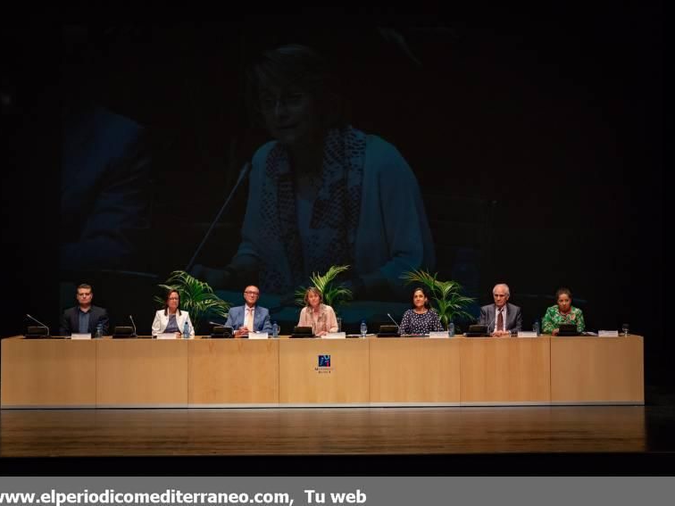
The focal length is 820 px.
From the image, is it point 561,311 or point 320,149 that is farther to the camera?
point 320,149

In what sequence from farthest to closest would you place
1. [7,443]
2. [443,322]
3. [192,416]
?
[443,322] → [192,416] → [7,443]

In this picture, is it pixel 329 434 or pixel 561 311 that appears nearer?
pixel 329 434

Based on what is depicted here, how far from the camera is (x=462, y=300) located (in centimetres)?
877

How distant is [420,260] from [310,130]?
6.25 ft

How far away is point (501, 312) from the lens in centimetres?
730

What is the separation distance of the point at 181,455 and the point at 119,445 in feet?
1.90

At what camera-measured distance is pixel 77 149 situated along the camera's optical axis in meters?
9.15

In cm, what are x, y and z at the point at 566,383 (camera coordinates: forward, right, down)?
(675, 188, 107)

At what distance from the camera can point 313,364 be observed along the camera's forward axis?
22.1 ft

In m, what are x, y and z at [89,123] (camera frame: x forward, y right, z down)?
(9.16, -2.76, -1.44)

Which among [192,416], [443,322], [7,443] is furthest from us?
[443,322]

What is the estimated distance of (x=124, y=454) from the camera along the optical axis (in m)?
4.89

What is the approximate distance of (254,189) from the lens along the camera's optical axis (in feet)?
30.3

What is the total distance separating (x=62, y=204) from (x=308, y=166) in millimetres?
2771

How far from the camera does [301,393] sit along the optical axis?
673 cm

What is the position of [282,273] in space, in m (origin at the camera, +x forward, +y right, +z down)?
(9.16, -0.61, 0.23)

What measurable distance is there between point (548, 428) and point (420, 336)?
1.45 metres

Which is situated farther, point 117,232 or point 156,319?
point 117,232

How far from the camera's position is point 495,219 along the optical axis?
924cm

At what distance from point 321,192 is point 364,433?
13.5 ft

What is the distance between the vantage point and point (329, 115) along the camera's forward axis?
30.2ft

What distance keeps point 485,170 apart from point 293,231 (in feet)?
7.42
